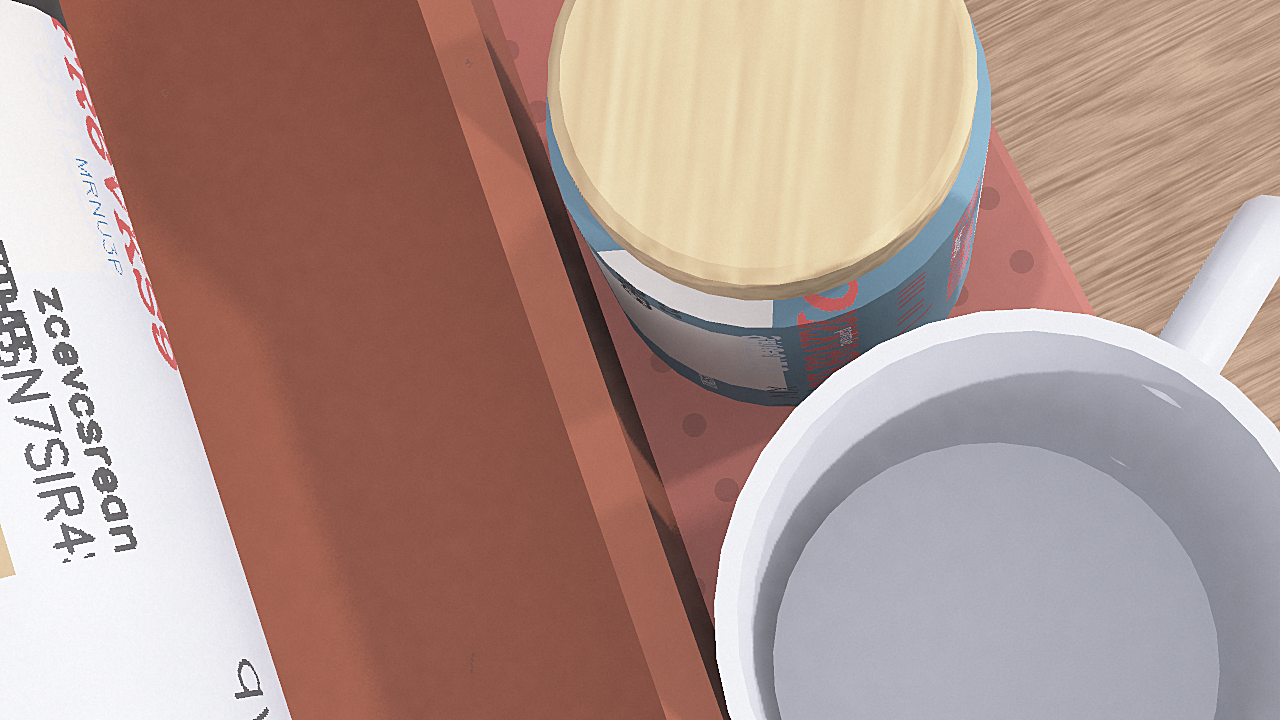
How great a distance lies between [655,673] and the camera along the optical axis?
14.32 inches

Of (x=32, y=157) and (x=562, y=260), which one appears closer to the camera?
(x=32, y=157)

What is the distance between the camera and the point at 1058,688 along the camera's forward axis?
0.427 meters

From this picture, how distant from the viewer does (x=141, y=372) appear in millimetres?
345

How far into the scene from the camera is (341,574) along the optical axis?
44.4 cm

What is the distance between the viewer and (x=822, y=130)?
1.145ft

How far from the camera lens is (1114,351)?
0.335m

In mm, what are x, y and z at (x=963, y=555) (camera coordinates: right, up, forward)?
(56, -34, 433)

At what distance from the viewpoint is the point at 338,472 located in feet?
1.467

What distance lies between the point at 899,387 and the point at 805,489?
3.0 centimetres

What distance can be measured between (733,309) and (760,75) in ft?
0.116

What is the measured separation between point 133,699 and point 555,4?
0.609 feet

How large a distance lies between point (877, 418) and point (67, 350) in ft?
0.392

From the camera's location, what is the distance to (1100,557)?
1.412ft

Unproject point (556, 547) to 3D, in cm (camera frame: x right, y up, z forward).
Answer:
(-1.5, -3.3, 44.1)

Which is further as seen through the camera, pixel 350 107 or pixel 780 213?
pixel 350 107

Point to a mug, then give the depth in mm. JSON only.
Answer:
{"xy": [1020, 522], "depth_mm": 433}

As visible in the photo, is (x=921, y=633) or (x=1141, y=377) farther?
(x=921, y=633)
